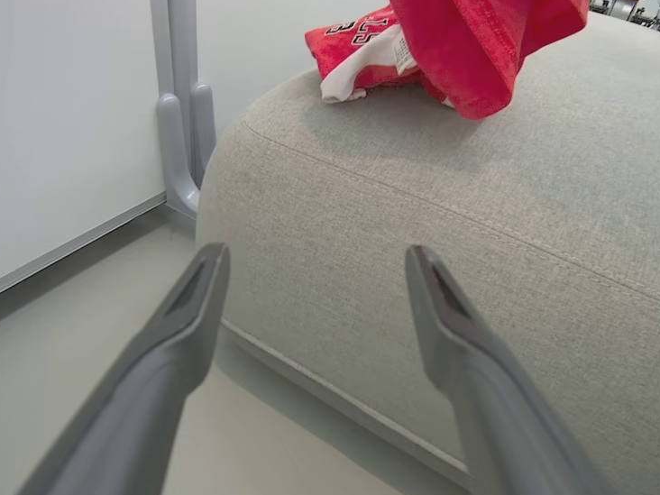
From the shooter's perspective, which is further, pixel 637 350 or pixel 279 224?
pixel 279 224

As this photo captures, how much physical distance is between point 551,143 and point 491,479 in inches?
13.84

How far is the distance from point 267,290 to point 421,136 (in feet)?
0.63

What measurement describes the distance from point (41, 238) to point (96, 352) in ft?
0.54

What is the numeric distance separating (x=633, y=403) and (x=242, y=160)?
13.38 inches

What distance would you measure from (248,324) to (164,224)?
39.1cm

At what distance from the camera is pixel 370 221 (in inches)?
13.16

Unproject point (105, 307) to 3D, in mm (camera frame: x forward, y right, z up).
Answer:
(597, -315, -85)

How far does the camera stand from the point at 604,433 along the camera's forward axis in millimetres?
307

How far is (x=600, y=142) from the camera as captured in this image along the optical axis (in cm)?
37.0

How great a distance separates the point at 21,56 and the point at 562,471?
558 millimetres

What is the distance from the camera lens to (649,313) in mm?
283

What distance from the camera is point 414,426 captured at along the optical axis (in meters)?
0.40

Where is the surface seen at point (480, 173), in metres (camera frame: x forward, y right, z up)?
(0.332, 0.112, 0.056)

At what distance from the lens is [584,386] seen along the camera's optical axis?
301 millimetres

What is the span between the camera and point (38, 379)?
501mm

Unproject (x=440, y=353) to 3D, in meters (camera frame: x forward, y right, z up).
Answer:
(0.087, 0.021, -0.021)

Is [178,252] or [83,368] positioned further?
[178,252]

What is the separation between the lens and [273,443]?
1.632 feet

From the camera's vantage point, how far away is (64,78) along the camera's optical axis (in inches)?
18.72

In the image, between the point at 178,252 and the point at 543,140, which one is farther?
the point at 178,252

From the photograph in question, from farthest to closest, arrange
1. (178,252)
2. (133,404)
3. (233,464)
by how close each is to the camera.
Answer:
(178,252), (233,464), (133,404)

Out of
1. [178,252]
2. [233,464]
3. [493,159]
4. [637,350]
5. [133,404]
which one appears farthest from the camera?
[178,252]
